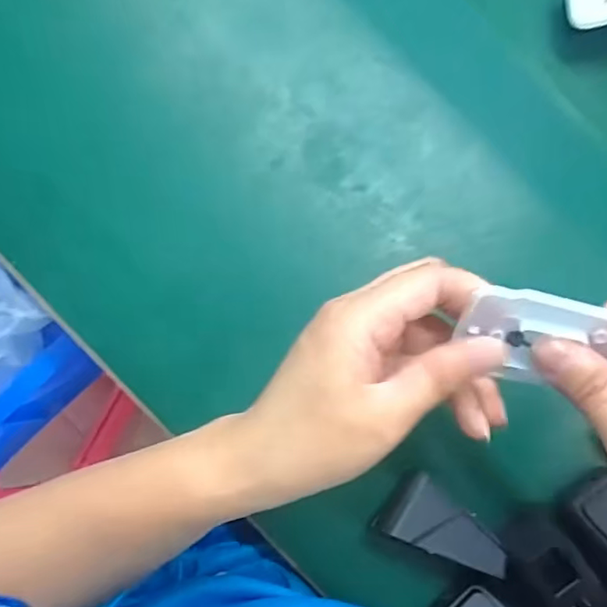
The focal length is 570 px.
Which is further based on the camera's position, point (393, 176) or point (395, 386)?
point (393, 176)

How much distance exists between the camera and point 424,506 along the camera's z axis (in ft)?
0.933

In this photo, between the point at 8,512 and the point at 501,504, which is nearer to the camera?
the point at 8,512

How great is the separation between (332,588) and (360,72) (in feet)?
0.984

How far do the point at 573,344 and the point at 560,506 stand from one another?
132mm

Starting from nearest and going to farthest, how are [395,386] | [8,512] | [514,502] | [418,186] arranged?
[395,386]
[8,512]
[514,502]
[418,186]

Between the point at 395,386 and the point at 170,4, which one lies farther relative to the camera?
the point at 170,4

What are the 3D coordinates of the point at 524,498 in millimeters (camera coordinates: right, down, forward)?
(123, 111, 308)

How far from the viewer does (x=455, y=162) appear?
34.2 centimetres

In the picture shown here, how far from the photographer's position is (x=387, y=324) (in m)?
0.212

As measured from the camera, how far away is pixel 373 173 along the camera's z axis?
1.134 feet

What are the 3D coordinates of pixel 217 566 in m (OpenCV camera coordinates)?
(-0.059, 0.181, 0.363)

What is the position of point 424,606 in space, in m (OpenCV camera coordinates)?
(0.069, 0.175, 0.307)

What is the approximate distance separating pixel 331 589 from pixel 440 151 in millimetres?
260

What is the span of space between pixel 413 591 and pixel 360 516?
0.169ft

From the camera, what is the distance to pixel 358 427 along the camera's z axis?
0.661ft

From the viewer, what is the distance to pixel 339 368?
0.670 feet

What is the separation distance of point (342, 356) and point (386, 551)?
0.170m

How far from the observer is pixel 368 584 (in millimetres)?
309

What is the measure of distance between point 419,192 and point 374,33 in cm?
9.7

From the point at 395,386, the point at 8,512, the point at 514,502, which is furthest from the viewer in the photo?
the point at 514,502

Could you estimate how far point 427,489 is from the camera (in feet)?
0.951

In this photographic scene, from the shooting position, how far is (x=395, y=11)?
0.357m
